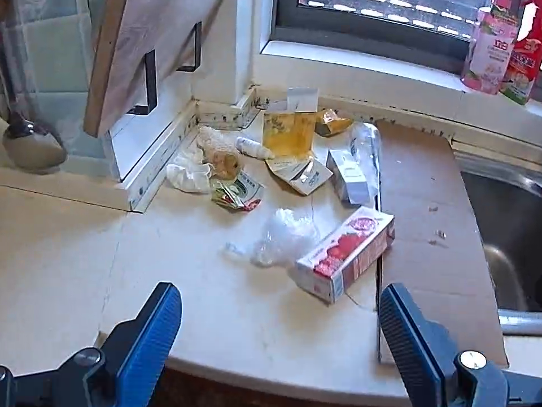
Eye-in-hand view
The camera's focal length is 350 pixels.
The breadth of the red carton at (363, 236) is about 5.8 centimetres.
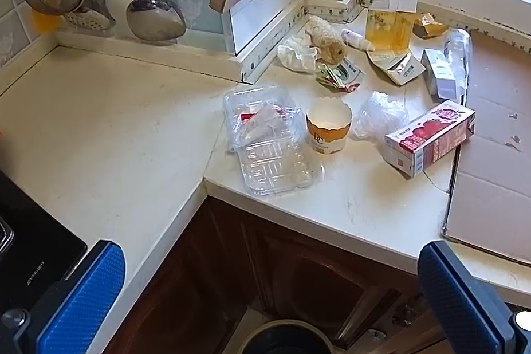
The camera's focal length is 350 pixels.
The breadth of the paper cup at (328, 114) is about 5.3 centimetres.
